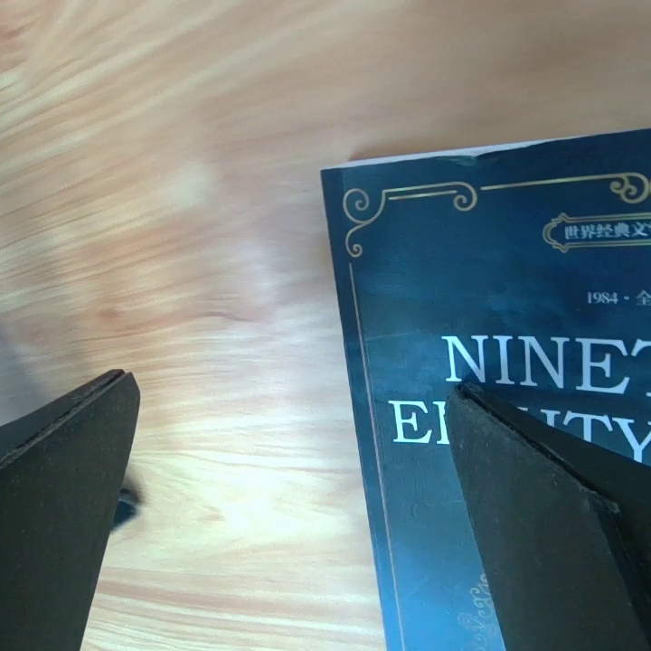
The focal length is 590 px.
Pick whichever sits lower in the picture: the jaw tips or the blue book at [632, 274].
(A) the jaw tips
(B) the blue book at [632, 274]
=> A
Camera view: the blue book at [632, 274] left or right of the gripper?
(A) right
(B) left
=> A
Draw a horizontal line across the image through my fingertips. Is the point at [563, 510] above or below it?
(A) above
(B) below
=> B
